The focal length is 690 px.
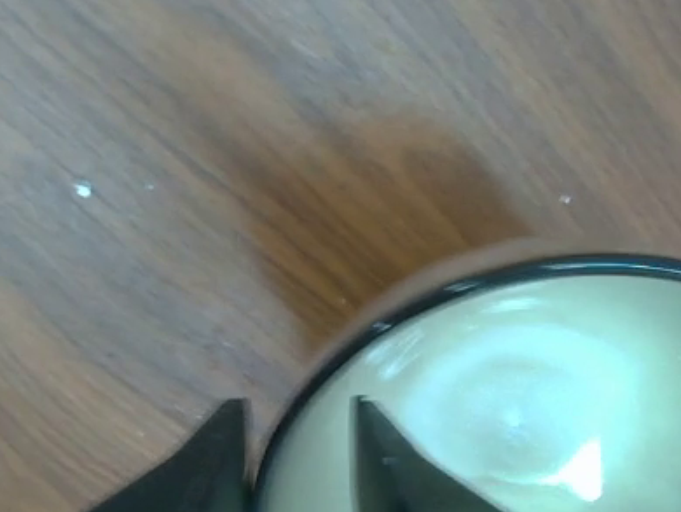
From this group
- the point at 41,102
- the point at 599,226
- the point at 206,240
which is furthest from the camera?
the point at 599,226

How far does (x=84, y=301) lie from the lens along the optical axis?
9.11 inches

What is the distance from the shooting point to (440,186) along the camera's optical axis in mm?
240

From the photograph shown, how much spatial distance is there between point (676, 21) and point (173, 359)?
0.204 metres

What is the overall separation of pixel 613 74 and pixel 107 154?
16.8cm

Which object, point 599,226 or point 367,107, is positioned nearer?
point 367,107

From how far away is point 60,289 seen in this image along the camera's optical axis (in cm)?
22.9

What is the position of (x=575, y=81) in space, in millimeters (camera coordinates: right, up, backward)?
(77, 57, -237)

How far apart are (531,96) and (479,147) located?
23 mm

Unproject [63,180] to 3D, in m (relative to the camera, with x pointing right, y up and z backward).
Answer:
(-0.089, 0.024, -0.219)

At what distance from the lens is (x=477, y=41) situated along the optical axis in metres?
0.228

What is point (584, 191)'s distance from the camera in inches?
9.83

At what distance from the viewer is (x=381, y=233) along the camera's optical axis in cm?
24.2

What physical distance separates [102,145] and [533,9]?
0.469 feet

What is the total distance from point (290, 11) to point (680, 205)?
0.155 m

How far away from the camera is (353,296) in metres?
0.247

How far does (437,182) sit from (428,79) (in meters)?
0.034

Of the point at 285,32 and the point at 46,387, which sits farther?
the point at 46,387

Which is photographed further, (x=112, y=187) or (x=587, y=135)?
(x=587, y=135)

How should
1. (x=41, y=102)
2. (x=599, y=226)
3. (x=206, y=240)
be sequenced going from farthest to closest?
(x=599, y=226) > (x=206, y=240) > (x=41, y=102)

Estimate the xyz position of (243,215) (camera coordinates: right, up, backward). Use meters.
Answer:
(-0.033, 0.013, -0.232)

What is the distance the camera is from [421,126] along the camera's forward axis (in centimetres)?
23.3

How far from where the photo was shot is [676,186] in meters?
0.255
